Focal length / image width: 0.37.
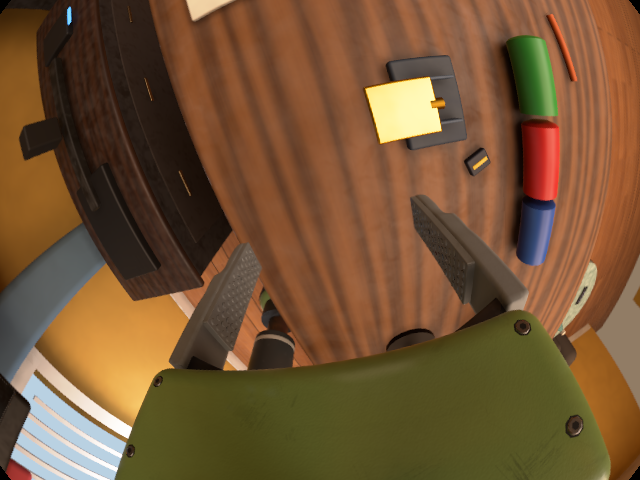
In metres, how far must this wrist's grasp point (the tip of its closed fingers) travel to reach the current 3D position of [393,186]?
0.206

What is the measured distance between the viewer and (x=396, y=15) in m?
0.193

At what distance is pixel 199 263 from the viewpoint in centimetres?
84.7

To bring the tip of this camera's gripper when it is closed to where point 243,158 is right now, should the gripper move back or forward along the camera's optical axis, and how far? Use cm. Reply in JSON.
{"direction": "forward", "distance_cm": 15.3}

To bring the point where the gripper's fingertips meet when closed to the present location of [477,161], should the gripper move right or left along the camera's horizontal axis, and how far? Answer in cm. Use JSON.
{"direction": "right", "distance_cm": 22.0}

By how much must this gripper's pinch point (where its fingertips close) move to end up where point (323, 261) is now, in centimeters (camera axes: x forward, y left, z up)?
(23.2, 0.1, -3.8)

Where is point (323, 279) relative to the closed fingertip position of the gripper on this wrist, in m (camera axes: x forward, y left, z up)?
(0.251, 0.001, -0.070)

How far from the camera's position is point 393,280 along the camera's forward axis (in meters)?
0.395

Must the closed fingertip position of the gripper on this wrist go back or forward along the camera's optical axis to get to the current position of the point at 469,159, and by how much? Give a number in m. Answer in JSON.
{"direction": "forward", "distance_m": 0.129}

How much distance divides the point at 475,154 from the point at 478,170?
0.080 ft

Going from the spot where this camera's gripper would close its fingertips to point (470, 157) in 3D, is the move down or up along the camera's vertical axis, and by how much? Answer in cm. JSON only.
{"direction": "up", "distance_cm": 11.5}

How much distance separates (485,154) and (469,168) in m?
0.035

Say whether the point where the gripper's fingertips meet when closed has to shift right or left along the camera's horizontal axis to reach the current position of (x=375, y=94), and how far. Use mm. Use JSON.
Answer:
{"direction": "right", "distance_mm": 33}

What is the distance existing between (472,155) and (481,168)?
0.96 inches

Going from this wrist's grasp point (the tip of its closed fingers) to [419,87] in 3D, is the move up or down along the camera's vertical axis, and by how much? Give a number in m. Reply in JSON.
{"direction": "up", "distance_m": 0.110}

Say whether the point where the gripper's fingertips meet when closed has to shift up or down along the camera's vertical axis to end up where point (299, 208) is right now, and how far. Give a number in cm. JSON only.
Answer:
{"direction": "up", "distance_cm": 4.2}

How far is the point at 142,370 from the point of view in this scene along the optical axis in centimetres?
96.7

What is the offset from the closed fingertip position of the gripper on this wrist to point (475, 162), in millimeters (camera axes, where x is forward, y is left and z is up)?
(129, -217, 108)

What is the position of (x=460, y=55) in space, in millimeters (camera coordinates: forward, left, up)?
(211, -191, 251)

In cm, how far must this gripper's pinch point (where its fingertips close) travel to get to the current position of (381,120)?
9.3
